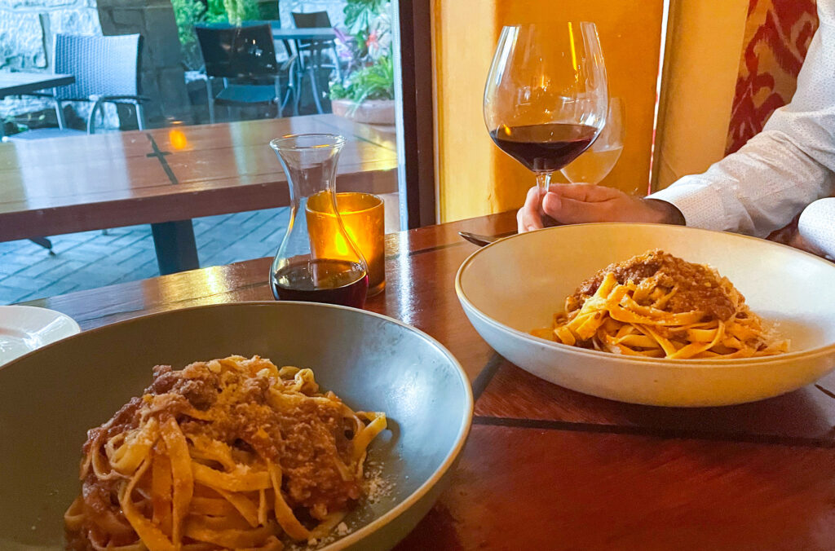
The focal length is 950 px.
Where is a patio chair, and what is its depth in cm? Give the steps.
Pixel: (92, 84)
Edges: (30, 240), (118, 36)
Size in the image = sqrt((118 - 30)^2 + (240 - 36)^2) = 222 px
Real size: about 95.0 cm
Depth = focal length * real size / size in the image = 950 * 95.0 / 222 = 406.5 cm
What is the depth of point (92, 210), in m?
2.836
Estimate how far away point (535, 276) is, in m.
1.480
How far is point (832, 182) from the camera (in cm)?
213.7
